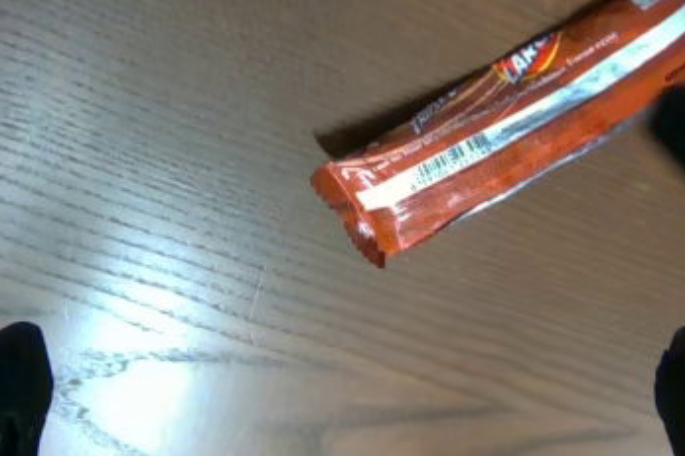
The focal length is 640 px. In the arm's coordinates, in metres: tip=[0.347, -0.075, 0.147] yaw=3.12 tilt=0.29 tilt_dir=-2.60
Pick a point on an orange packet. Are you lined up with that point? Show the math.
Orange packet: at (553, 95)
Going straight down, the gripper lands at: (244, 103)
Offset right in the picture: about 0.115 m
Offset up in the picture: about 0.003 m
Picture right, in the arm's axes = (cos(yaw), sin(yaw)) = (cos(3.12), sin(3.12)) = (-1.000, 0.022)
Picture up, in the arm's axes = (-sin(yaw), cos(yaw)) = (-0.022, -1.000)
Move = offset right * picture right + offset up * picture up = 0.115 * (-1.000, 0.022) + 0.003 * (-0.022, -1.000) = (-0.115, 0.000) m
Target = tip + move = (0.347, -0.075) + (-0.115, 0.000) = (0.232, -0.075) m
Length of the move = sqrt((-0.115)^2 + 0.000^2) = 0.115 m
Lined up (within 0.02 m)? 0.115 >= 0.02, so no
